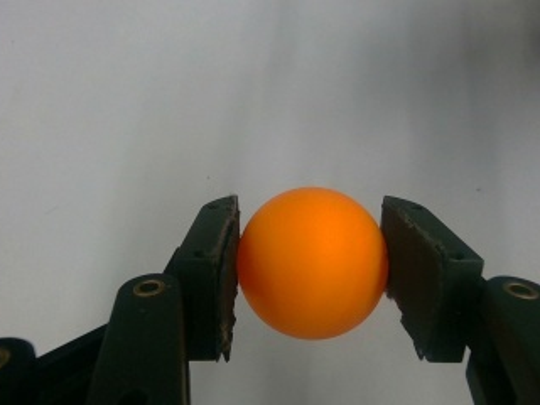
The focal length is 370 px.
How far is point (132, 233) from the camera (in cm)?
18.9
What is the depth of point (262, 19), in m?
0.235
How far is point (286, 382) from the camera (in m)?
0.156
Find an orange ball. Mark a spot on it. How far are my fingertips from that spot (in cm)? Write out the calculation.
Where the fingertips would meet: at (309, 226), depth ≈ 11.4 cm
Orange ball: at (311, 264), depth ≈ 7.3 cm
Forward = object depth - fingertip depth = 7.3 - 11.4 = -4.1 cm
Right of the fingertips ≈ -0.3 cm
Down from the fingertips ≈ 0.5 cm
Distance = sqrt(forward^2 + right^2 + down^2) = sqrt((-4.1)^2 + (-0.3)^2 + 0.5^2) = 4.1 cm
